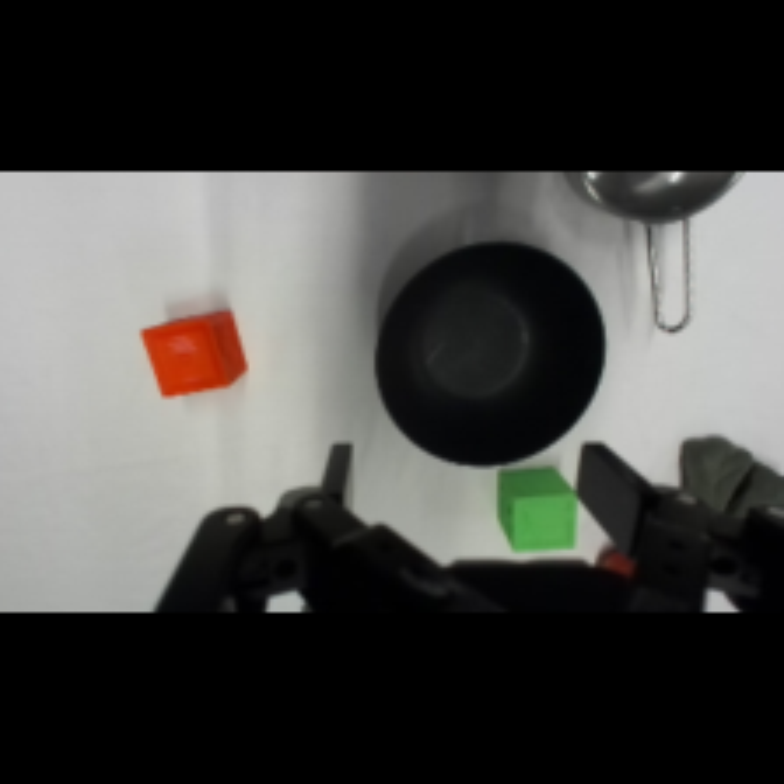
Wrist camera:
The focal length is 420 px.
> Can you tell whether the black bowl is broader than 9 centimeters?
Yes
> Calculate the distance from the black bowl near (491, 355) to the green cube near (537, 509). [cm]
~14.3 centimeters
